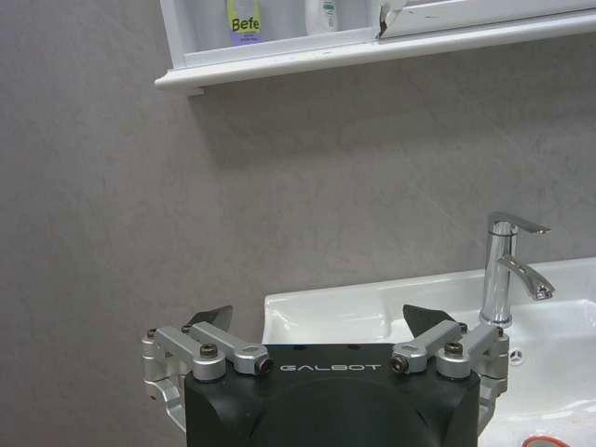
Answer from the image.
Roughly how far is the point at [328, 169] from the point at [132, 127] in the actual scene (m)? I get 0.335 m.
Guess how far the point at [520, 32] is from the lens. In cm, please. About 45.4 cm from the camera.
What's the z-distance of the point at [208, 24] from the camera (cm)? It's roughly 55.9 cm from the lens.
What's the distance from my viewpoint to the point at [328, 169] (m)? I'd say 0.621 m.
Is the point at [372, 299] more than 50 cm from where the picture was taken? Yes.
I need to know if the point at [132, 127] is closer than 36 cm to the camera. No.
